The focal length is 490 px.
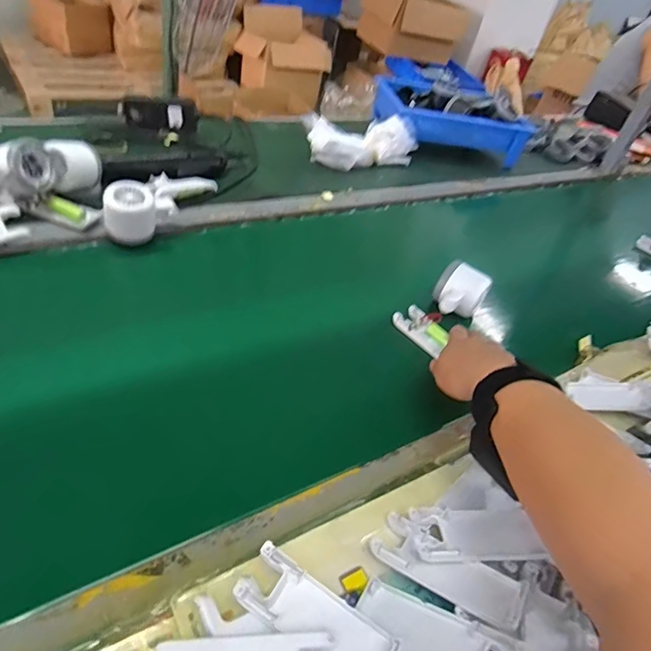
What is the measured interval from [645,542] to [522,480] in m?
0.088

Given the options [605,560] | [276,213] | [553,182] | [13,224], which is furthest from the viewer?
[553,182]

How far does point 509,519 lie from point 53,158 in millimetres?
639

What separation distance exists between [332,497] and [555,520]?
17.5cm

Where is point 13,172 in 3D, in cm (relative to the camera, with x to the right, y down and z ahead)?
(-36.0, -17.6, 56.4)

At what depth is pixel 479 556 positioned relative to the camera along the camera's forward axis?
0.355 meters

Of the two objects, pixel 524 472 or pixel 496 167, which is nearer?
pixel 524 472

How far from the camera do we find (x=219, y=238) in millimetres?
664

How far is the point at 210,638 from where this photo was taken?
28.9cm

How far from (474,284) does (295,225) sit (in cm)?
27.9

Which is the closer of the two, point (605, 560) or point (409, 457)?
point (605, 560)

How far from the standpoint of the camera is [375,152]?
3.000ft

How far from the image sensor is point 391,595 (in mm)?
342

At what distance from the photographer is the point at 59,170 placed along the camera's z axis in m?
0.610

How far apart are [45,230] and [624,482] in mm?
613

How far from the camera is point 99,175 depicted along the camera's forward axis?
2.150 feet

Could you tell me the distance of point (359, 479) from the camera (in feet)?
1.354

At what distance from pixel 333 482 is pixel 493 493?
132mm

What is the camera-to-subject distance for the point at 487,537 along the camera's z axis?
0.369 metres

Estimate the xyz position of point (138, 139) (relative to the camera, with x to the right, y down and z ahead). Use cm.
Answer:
(-30.6, -30.5, 80.3)

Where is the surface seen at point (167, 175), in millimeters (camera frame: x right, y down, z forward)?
(-230, -217, 709)

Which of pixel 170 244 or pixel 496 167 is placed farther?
pixel 496 167

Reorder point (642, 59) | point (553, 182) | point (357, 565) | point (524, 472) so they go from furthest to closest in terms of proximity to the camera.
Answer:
1. point (642, 59)
2. point (553, 182)
3. point (357, 565)
4. point (524, 472)
